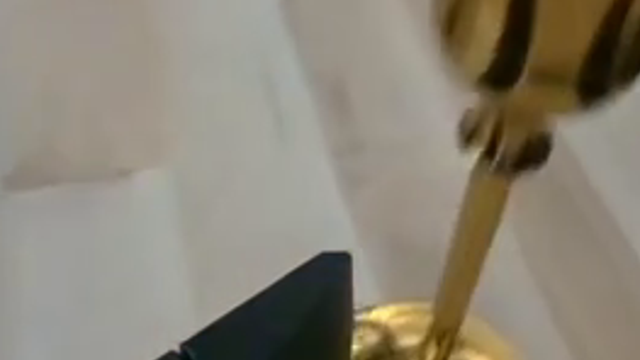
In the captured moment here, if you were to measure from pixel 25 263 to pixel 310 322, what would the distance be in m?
0.15

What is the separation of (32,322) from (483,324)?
0.369 feet

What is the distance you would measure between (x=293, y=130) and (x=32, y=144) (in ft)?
0.24

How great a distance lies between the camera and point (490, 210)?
0.11 m

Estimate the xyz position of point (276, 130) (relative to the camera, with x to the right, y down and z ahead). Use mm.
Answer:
(-12, -15, 247)

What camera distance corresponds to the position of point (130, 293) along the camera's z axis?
0.700ft

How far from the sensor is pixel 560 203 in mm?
233

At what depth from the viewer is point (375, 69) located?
0.26 meters

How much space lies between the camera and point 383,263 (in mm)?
220

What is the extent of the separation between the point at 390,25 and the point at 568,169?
3.21 inches

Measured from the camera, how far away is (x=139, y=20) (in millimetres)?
272

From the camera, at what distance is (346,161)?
24.0cm

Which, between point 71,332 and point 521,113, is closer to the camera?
point 521,113

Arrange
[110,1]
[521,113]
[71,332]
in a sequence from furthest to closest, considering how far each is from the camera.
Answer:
[110,1]
[71,332]
[521,113]

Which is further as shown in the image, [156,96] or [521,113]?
[156,96]

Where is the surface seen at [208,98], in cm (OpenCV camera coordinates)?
(-3.4, -2.6, 25.3)

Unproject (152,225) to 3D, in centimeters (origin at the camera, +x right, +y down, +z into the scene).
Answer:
(-4.4, 1.2, 22.5)

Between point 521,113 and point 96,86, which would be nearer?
point 521,113

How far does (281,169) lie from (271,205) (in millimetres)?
13

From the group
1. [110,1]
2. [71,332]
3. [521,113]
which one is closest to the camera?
[521,113]

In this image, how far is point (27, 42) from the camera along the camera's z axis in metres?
0.26

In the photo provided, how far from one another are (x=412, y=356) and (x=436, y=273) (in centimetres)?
3.3

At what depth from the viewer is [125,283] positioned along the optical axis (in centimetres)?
21.5
